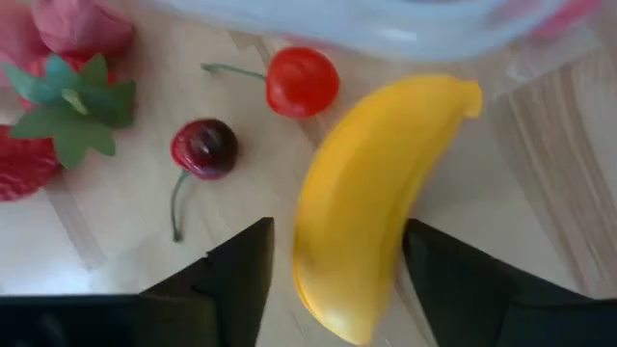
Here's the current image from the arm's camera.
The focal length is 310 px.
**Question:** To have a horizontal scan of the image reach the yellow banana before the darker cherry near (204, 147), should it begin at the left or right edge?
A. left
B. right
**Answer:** B.

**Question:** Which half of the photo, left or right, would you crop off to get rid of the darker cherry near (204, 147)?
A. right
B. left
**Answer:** B.

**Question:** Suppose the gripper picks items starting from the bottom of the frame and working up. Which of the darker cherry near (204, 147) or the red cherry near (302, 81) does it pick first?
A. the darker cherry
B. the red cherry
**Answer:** A.

